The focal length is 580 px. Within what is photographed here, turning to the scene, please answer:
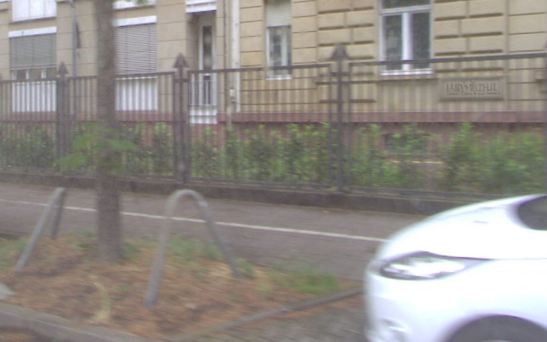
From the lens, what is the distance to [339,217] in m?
7.77

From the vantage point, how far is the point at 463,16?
42.7ft

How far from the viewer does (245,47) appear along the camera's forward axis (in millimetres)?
15005

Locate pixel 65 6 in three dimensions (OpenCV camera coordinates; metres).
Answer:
(-6.46, -4.91, 16.92)

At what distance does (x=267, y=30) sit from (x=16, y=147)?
707cm

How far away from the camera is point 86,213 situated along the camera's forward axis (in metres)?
7.81

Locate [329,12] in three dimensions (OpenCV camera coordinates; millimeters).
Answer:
(1323, -3641, 14022)

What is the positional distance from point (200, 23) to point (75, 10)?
404 cm

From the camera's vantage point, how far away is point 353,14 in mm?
13765

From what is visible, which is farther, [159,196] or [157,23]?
[157,23]

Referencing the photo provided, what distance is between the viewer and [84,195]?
29.9 ft

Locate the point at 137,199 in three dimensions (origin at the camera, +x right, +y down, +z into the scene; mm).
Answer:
(-2100, 443, 8820)

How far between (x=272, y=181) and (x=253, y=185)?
0.40 metres

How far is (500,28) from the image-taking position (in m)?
12.8

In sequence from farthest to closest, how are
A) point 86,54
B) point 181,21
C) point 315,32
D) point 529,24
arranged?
1. point 86,54
2. point 181,21
3. point 315,32
4. point 529,24

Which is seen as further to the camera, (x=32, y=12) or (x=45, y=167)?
(x=32, y=12)

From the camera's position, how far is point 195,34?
16.0 metres

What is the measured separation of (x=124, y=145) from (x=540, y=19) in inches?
422

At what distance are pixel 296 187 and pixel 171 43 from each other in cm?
833

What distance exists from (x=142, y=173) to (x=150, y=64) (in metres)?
7.17

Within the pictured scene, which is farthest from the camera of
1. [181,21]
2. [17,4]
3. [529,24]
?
[17,4]

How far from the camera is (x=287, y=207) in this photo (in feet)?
27.6

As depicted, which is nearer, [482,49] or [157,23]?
[482,49]
